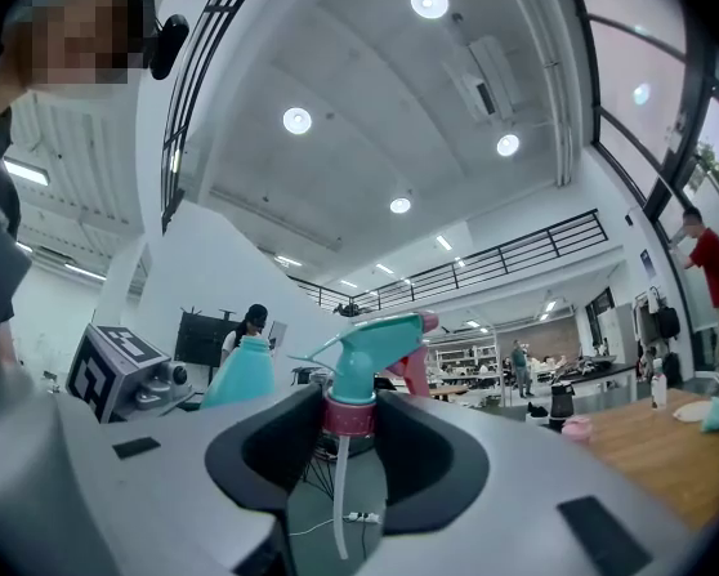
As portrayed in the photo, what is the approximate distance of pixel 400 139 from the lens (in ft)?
10.41

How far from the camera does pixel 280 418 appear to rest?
2.68 inches

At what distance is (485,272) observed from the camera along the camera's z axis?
3.67m

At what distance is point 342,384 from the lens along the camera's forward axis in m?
0.09

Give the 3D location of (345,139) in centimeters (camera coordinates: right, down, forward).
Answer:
(-23.0, -271.6, 307.5)

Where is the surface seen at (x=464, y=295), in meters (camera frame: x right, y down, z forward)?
(2.143, 0.150, 3.709)

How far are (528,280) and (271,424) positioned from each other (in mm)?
4341

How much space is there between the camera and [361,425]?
0.281ft

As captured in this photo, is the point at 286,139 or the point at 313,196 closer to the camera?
the point at 286,139

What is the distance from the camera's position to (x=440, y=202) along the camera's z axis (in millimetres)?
4312

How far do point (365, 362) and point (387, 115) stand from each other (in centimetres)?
411.6

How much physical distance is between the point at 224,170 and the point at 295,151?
5.241 feet

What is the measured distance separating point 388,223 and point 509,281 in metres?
3.03

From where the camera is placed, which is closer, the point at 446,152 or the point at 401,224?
the point at 446,152

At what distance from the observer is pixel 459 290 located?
147.49 inches

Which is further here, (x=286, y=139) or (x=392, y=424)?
(x=286, y=139)

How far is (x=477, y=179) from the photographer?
12.138ft

